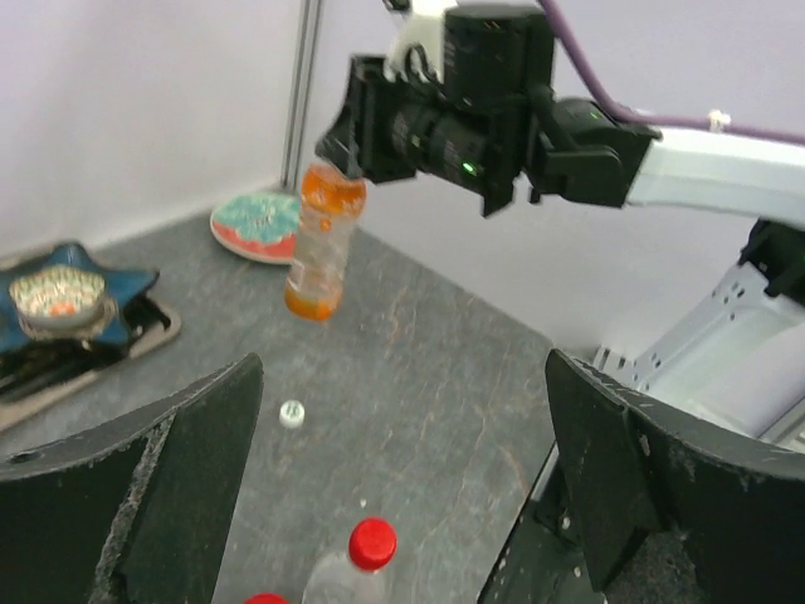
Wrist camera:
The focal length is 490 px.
**Is the red cap at pixel <372, 541> too broad to fit between fingers with a 2 cm opening?
1) Yes
2) No**
1) Yes

**vertically in the picture, does the red cap at pixel <372, 541> go down or up to reach the orange bottle at pixel <333, 200>?
1) up
2) down**
1) up

**Toward the orange bottle at pixel <333, 200>: does the red cap at pixel <372, 541> go closer to the camera or farther from the camera?
1) farther
2) closer**
1) farther

**To reach the orange bottle at pixel <333, 200>, which vertical direction in the picture must the white cap at pixel <292, 412> travel?
1) up
2) down**
1) up

**The red cap at pixel <372, 541> is fixed. To meet it, should the white cap at pixel <292, 412> go farther from the camera or closer to the camera? Select one of those two.
1) farther
2) closer**
2) closer

